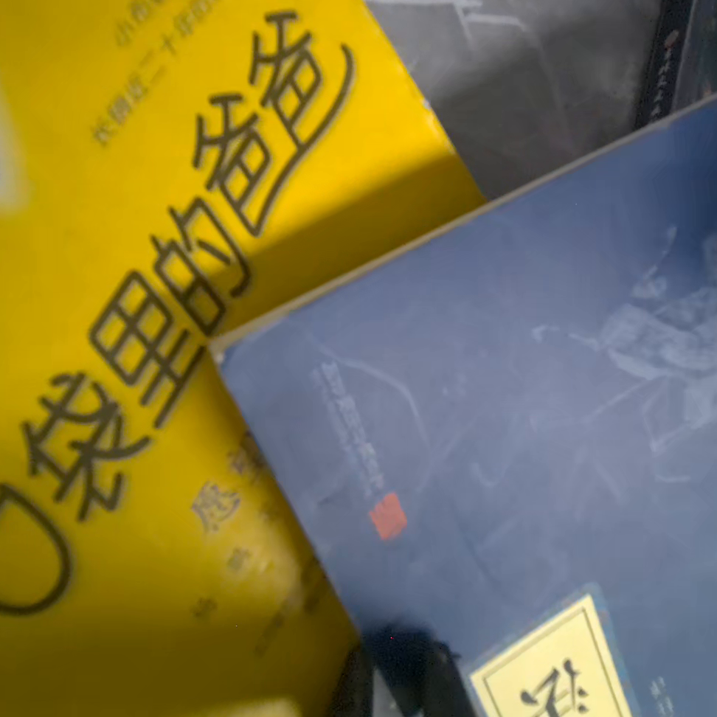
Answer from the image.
Q: If the yellow cartoon book at (x=54, y=154) were removed, would the number of items to the left of the gripper, from the camera's view, go down? Format: JSON
A: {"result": "yes"}
Q: If some code reports x(the yellow cartoon book at (x=54, y=154)) < x(the navy book at (x=551, y=415)) for this photo, which way across the image, left or right, does its x-axis run? Format: JSON
A: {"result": "right"}
Q: If the image centre were the origin and the x-axis pointed left, would the navy book at (x=551, y=415)'s x value be positive or negative? Format: JSON
A: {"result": "negative"}
